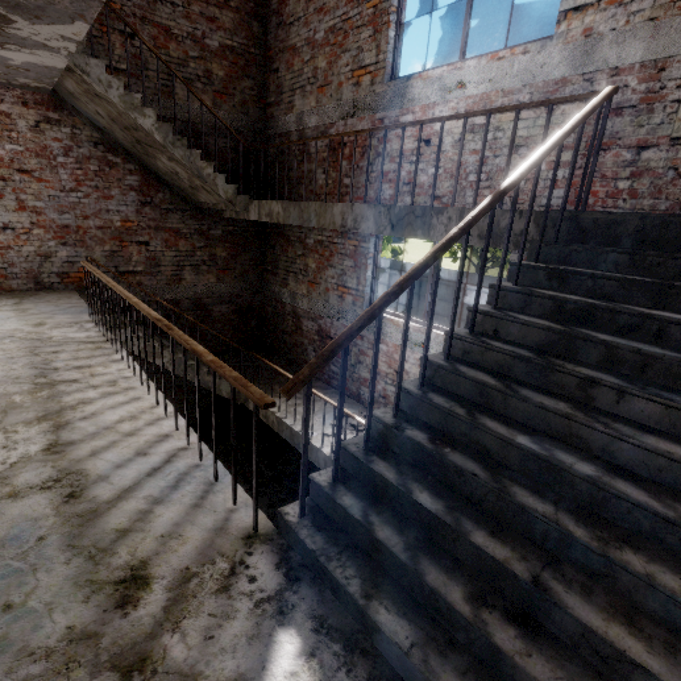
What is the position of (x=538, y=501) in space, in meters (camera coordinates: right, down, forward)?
(0.83, 0.68, 1.76)

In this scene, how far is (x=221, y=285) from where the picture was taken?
9.71 metres

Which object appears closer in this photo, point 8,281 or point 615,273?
point 615,273

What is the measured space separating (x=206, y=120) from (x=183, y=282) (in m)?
3.27

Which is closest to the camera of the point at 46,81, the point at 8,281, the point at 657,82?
the point at 657,82

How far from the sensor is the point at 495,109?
3633 millimetres

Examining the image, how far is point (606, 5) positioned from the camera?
4.26 metres

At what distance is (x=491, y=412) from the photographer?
224 cm

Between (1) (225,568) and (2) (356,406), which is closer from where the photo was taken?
(1) (225,568)

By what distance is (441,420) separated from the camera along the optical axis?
2.31 meters

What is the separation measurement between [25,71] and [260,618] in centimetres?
743

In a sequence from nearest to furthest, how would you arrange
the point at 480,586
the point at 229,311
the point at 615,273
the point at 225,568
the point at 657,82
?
the point at 480,586
the point at 225,568
the point at 615,273
the point at 657,82
the point at 229,311

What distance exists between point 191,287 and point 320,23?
5.53 m

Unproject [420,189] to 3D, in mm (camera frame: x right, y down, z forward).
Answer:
(1167, -2195, 6269)

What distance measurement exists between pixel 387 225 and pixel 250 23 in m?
6.88

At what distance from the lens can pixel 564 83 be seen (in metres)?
4.62

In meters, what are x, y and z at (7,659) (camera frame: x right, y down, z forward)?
(-1.25, 1.20, 1.51)

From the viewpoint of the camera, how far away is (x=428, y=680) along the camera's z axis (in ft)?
4.69

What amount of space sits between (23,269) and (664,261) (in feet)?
29.3

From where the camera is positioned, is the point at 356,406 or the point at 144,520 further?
the point at 356,406

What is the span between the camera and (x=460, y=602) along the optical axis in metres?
1.58

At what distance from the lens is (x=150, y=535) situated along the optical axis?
7.09ft

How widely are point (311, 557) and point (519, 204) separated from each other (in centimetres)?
470
